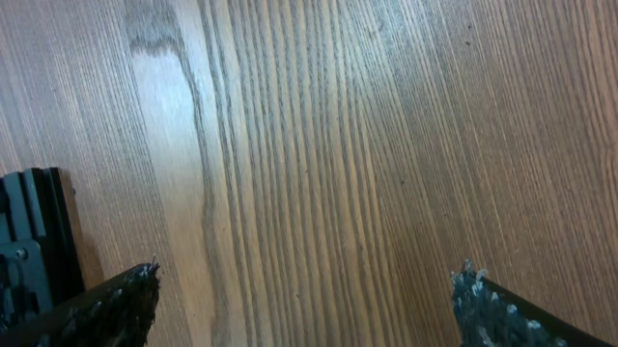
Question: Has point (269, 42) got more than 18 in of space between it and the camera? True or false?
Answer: False

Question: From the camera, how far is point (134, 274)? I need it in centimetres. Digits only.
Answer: 8.5

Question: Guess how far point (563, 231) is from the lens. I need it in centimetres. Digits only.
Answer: 17.4

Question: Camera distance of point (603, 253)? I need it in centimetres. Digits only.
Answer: 17.1

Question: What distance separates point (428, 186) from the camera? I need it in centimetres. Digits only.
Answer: 18.7

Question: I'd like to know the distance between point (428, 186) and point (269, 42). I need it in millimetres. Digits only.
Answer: 135

